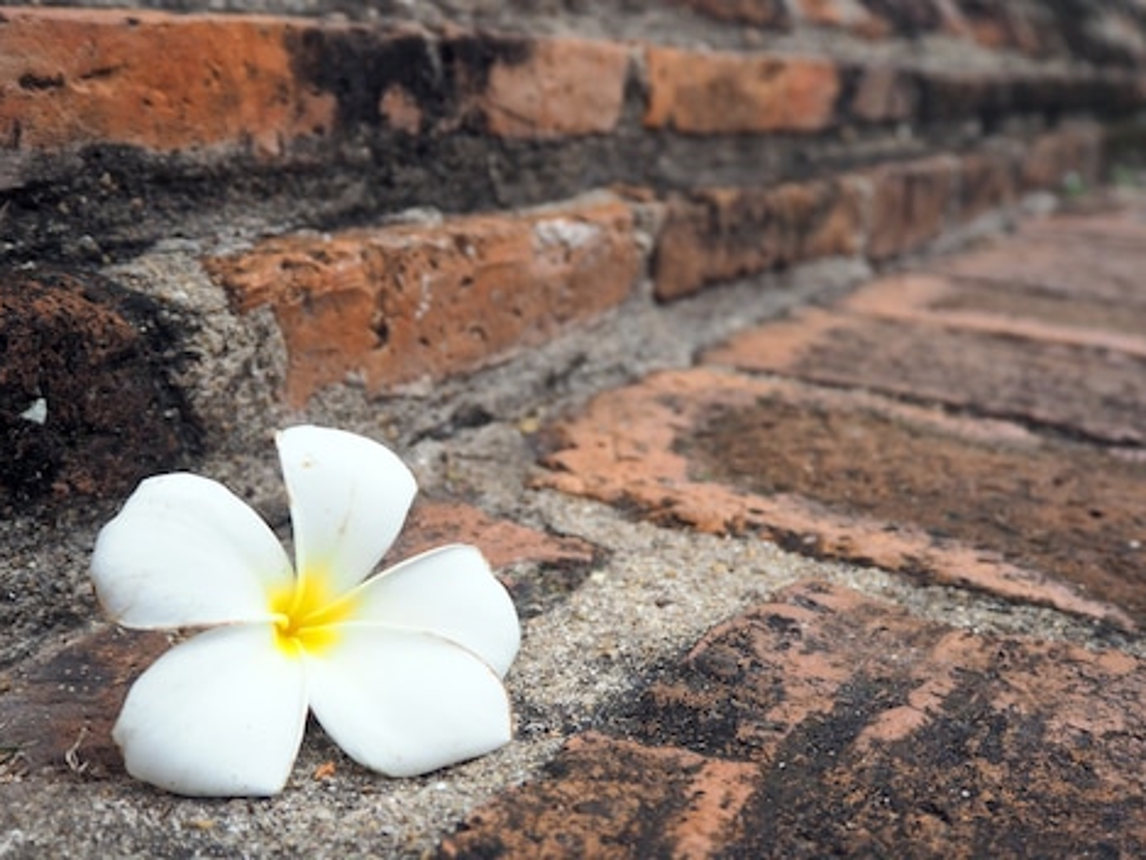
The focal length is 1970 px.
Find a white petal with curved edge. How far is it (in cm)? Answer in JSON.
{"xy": [186, 558], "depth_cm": 34.0}
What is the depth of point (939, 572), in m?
0.42
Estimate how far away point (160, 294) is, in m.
0.39
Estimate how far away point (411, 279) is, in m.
0.45
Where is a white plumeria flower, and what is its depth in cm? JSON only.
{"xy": [304, 629], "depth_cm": 35.5}
